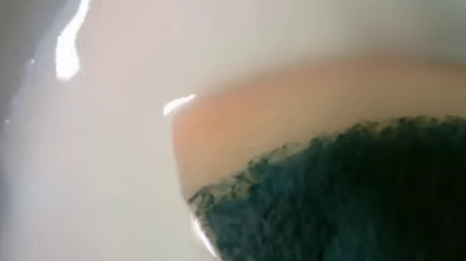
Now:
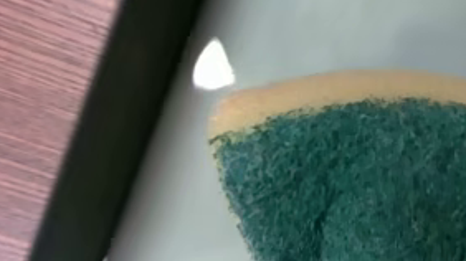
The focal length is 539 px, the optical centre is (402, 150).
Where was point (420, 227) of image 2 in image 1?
moved
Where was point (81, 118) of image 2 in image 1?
out of view
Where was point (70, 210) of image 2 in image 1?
out of view
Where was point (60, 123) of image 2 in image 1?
out of view
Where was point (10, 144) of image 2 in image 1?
out of view
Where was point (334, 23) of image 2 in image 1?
out of view
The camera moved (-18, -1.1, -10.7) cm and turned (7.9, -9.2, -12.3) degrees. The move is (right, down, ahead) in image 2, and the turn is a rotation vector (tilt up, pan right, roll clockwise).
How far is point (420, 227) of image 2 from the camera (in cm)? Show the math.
Match in image 1: it moved, so can't triangulate
Estimated depth ≈ 7.7 cm
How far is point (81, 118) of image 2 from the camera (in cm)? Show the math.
Match in image 1: out of view, so can't triangulate
Estimated depth ≈ 15.1 cm
